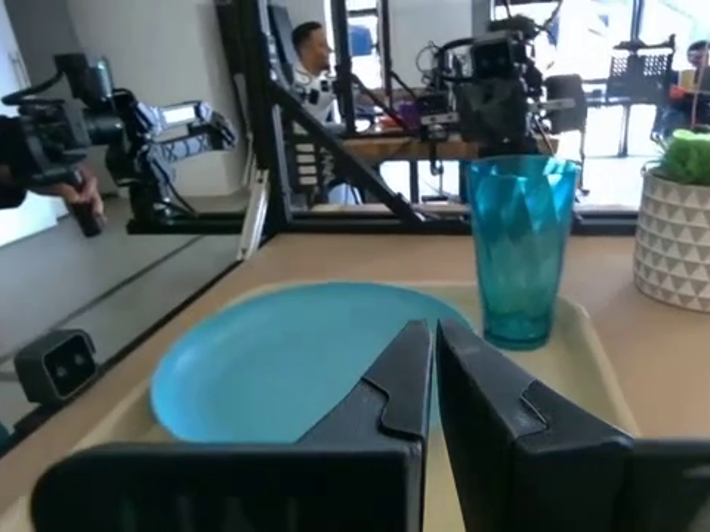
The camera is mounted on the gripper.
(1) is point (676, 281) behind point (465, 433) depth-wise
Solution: Yep
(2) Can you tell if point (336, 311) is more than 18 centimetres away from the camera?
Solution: Yep
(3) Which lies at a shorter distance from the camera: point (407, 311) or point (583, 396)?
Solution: Point (583, 396)
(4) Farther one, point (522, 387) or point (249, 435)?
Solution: Point (249, 435)
